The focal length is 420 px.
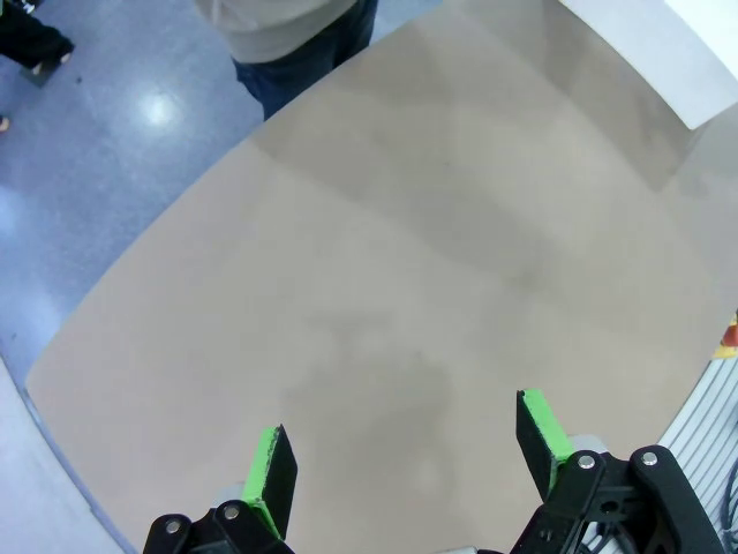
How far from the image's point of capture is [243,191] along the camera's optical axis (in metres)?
0.43

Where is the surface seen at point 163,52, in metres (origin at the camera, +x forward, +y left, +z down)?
(1.381, 0.903, -1.040)

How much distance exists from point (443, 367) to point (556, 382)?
0.420 feet

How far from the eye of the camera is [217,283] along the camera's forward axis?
419mm

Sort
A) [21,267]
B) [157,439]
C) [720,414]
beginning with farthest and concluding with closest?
[21,267]
[720,414]
[157,439]

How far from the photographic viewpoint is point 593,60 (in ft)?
1.55

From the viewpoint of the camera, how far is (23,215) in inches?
50.24

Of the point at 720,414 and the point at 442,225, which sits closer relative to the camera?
the point at 442,225

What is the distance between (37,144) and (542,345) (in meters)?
2.04

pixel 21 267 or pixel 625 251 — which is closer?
pixel 625 251

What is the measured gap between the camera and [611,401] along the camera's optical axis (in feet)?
1.36

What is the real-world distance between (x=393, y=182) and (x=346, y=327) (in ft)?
0.53

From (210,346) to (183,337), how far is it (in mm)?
33

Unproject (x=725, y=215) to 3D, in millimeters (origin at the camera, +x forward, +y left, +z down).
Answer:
(455, -517, -125)

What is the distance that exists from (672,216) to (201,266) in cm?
58.6

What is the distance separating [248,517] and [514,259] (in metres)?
0.40

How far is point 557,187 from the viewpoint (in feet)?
1.46

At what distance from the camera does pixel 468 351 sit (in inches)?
16.48

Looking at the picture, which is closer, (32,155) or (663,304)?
(663,304)

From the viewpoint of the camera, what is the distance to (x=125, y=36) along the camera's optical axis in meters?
1.39

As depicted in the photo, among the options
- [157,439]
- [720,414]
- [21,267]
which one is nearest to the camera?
[157,439]

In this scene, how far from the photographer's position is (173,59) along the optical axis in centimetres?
137.7

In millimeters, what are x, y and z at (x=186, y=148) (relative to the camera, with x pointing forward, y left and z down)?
(1330, 689, -544)
